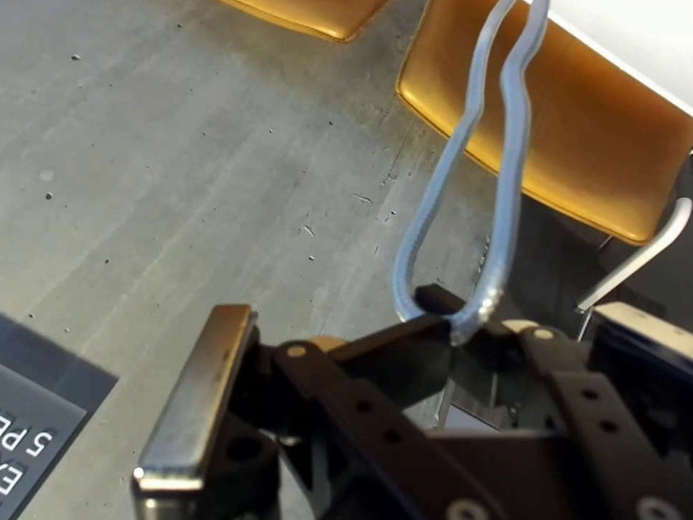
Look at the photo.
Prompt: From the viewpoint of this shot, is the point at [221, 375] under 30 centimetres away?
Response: Yes.

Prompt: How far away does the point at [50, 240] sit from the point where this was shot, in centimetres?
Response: ~49.4 centimetres.

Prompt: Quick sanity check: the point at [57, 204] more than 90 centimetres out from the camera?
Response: No.

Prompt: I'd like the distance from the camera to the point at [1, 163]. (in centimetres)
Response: ~51.8 centimetres.

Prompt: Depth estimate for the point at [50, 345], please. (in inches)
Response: ~17.5 inches.

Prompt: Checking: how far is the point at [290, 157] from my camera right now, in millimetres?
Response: ~654 millimetres.

